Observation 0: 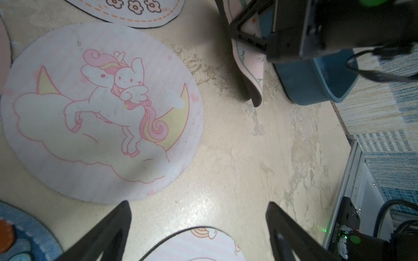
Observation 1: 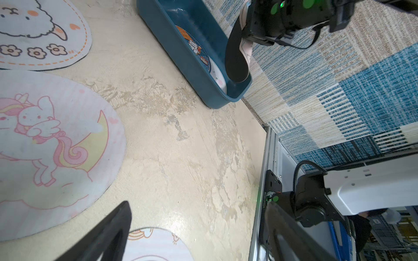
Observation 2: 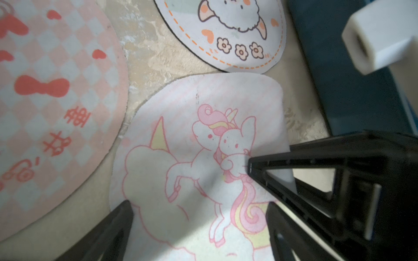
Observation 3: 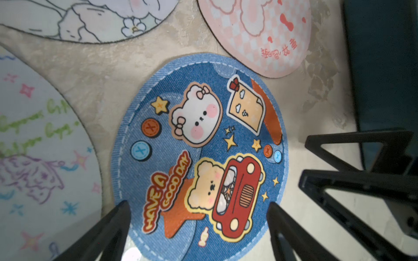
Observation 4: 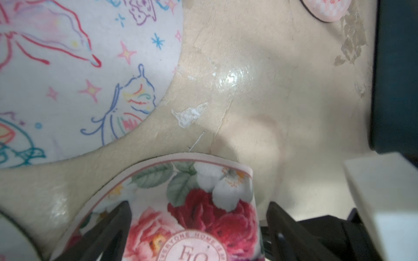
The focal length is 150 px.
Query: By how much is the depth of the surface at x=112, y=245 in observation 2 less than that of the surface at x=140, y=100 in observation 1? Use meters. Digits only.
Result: 0.186
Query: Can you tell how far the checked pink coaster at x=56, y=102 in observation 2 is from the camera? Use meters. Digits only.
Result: 0.086
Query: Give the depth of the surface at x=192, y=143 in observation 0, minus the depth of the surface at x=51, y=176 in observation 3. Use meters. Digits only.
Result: 0.096
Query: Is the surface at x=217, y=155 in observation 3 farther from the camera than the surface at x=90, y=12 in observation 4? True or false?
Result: True
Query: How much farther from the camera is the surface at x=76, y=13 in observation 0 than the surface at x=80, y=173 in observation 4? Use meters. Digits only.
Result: 0.061
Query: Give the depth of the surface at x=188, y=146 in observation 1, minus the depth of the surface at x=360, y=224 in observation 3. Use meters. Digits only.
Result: 0.201
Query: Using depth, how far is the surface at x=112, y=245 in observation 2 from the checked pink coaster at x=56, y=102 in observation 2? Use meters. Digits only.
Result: 0.083
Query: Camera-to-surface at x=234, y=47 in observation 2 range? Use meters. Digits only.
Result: 0.149
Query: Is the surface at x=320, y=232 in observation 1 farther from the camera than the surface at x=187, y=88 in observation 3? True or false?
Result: True
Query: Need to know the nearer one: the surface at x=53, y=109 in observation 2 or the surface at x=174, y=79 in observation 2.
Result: surface at x=53, y=109 in observation 2
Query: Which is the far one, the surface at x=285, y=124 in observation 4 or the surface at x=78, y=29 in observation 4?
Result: surface at x=285, y=124 in observation 4
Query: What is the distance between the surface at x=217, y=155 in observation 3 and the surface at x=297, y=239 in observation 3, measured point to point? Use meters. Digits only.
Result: 0.076
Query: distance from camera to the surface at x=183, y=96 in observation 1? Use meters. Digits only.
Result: 0.342
